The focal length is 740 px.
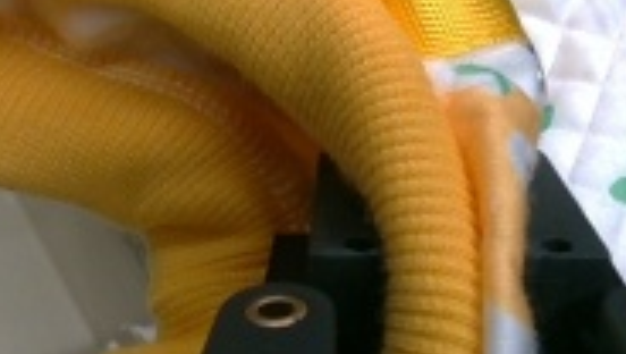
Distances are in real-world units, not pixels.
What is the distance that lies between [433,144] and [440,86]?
0.012m

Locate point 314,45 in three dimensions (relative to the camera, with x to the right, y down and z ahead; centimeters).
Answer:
(0.0, -1.6, 9.0)

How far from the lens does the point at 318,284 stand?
81 mm

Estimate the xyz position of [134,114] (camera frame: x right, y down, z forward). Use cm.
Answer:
(-2.9, -1.0, 12.1)

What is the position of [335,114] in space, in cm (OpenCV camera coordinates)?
(0.3, -0.8, 8.9)

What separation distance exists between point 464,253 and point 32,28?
80 mm

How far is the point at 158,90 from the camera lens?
123mm

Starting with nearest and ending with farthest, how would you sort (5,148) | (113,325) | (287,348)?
(287,348) < (5,148) < (113,325)

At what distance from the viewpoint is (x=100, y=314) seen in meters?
0.261

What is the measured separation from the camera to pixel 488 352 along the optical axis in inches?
3.04

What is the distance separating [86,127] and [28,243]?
0.171m

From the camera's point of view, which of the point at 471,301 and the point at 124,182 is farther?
the point at 124,182

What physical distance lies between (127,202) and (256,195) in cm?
2.2

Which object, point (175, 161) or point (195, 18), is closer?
point (195, 18)

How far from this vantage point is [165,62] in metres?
0.123

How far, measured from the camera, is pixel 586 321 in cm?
7.9

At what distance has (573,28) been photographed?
0.143 m

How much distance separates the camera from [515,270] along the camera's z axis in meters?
0.081

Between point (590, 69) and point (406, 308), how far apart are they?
80mm

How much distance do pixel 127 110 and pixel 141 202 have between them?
1.6 cm

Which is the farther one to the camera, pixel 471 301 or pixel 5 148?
pixel 5 148

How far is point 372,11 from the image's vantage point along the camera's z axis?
89mm

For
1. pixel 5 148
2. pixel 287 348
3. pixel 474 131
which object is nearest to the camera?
pixel 287 348
